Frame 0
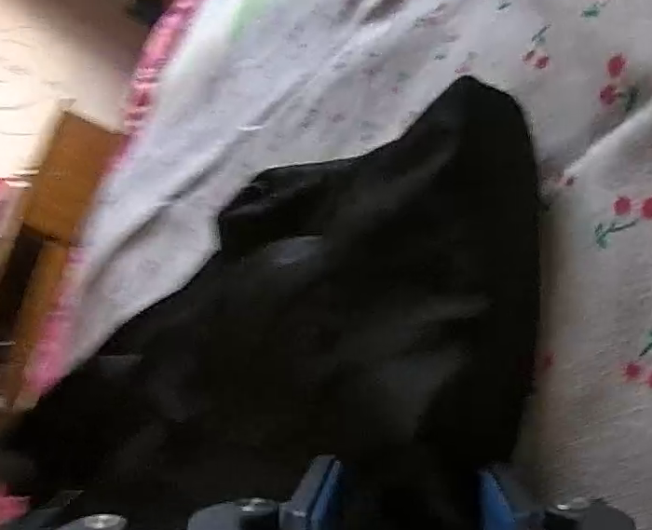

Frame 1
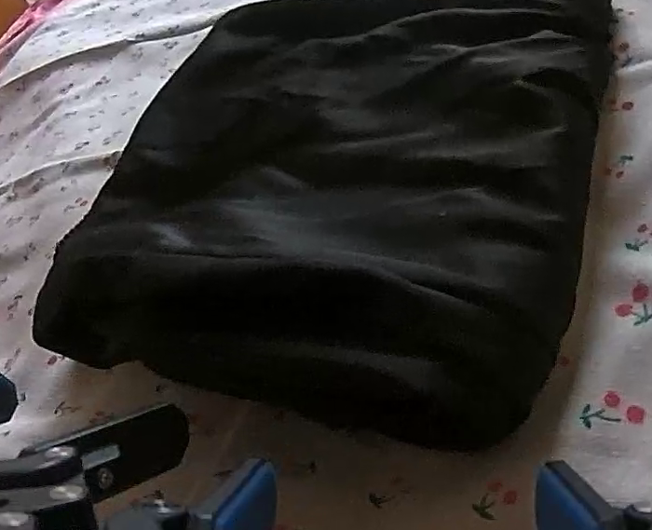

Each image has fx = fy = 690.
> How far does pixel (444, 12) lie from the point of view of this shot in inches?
12.7
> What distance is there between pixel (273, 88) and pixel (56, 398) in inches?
6.9
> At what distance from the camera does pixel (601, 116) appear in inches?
10.7
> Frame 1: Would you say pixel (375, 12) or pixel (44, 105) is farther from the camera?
pixel (44, 105)
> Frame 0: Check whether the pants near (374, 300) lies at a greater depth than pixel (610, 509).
yes
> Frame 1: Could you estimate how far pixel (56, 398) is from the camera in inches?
11.8
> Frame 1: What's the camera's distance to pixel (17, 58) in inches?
28.9
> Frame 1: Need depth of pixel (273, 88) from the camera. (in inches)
12.7
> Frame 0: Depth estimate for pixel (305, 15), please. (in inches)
18.8
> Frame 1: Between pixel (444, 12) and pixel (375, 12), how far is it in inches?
1.5
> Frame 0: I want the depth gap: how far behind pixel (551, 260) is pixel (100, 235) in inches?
21.9
